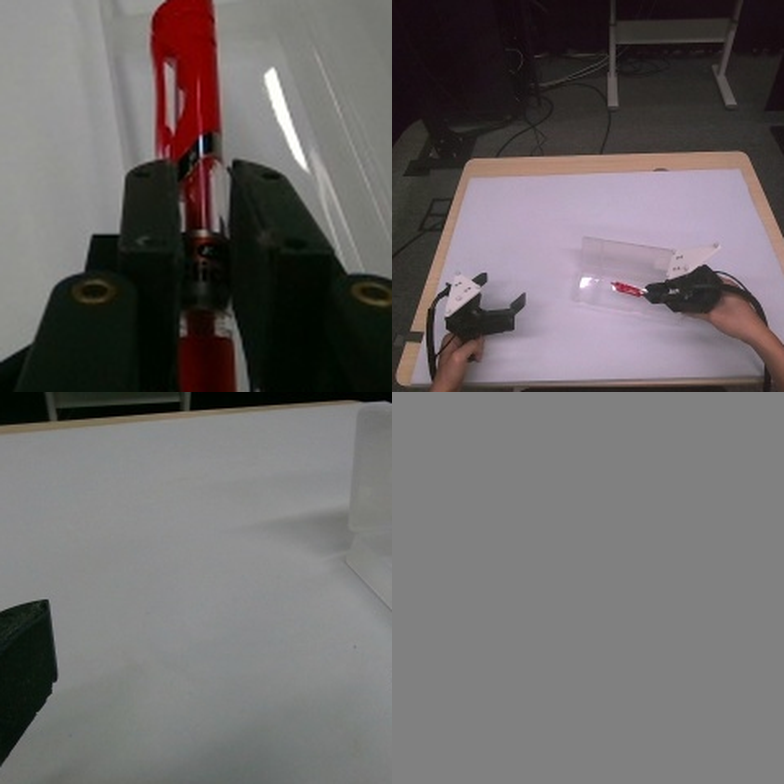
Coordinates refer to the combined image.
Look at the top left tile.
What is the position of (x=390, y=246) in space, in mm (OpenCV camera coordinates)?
(62, 16, 180)

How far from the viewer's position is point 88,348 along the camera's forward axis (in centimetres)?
6.0

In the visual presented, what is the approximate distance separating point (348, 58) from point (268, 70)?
32 millimetres

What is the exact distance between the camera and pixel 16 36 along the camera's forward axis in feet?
0.69

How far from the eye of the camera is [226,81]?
205 millimetres

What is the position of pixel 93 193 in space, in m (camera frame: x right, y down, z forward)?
(-0.035, -0.001, 0.183)

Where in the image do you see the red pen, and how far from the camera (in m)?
[191,101], 0.109 m

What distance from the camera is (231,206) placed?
97mm

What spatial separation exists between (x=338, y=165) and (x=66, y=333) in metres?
0.15

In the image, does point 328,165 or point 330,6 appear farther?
point 330,6

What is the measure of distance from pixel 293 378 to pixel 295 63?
0.16 m

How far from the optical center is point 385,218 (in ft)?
0.60

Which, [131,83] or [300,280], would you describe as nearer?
[300,280]

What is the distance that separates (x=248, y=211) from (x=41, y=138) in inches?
4.90

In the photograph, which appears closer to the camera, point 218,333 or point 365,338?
point 365,338

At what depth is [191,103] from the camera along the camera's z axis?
0.356ft

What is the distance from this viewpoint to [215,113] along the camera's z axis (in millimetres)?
109

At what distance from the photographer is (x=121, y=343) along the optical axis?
0.06 metres
